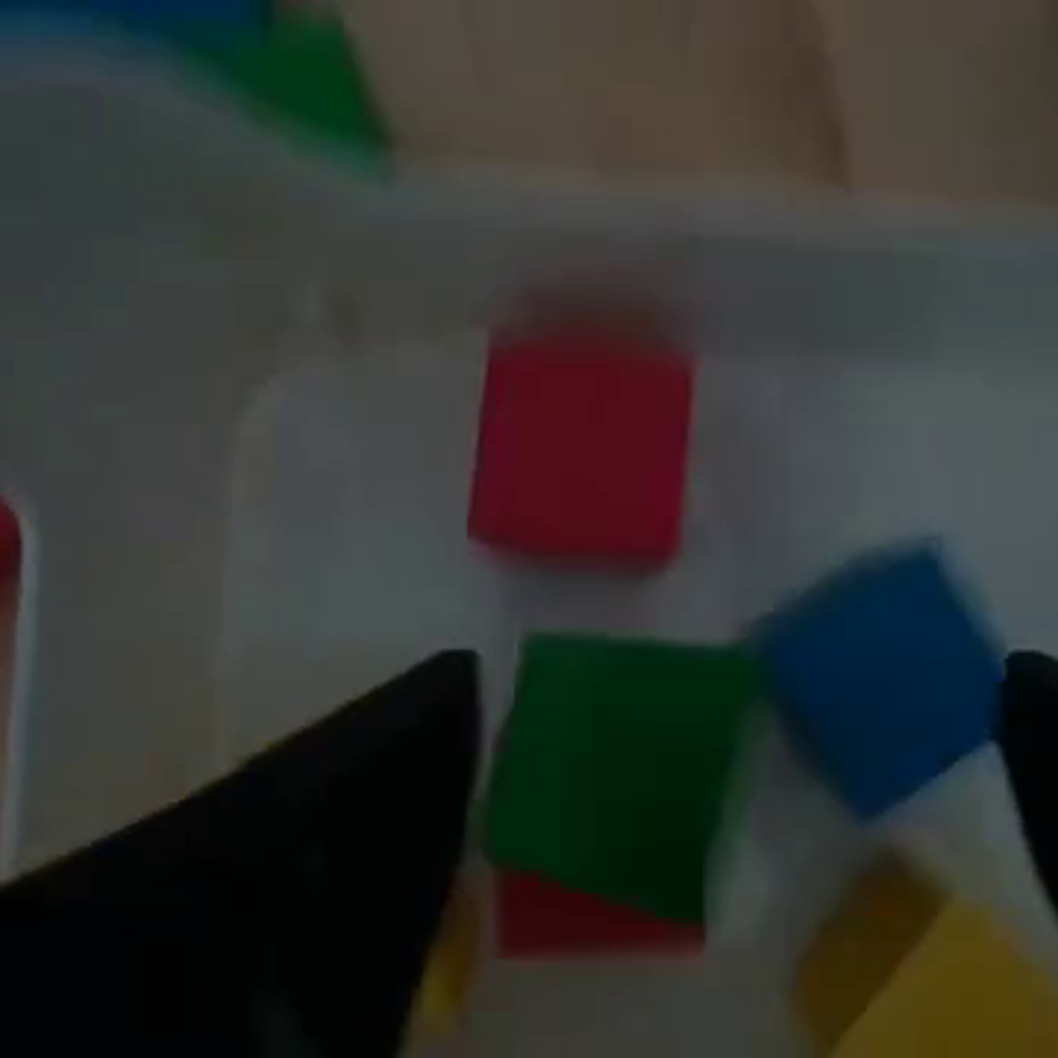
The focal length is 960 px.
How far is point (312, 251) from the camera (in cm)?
13.2
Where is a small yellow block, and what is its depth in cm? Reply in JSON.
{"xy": [921, 985], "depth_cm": 13.1}
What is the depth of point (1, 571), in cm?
15.5
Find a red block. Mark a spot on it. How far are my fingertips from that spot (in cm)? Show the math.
Where the fingertips would meet: pixel (750, 705), depth ≈ 11.0 cm
Red block: pixel (580, 474), depth ≈ 13.8 cm
Forward = object depth − fingertip depth = 13.8 − 11.0 = 2.8 cm
Right of the fingertips ≈ -2.2 cm
Down from the fingertips ≈ -2.8 cm
Total distance = √(forward² + right² + down²) = √(2.8² + (-2.2)² + (-2.8)²) = 4.5 cm
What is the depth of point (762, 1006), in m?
0.162
